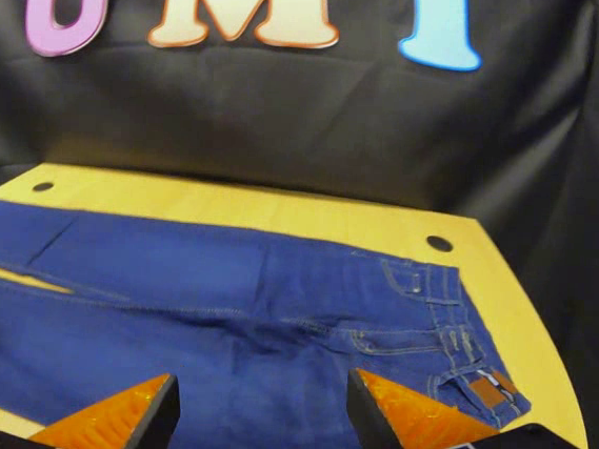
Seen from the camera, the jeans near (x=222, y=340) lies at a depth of 33 centimetres.
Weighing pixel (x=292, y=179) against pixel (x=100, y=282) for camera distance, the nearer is pixel (x=100, y=282).
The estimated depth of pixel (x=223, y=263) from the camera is 45 centimetres.
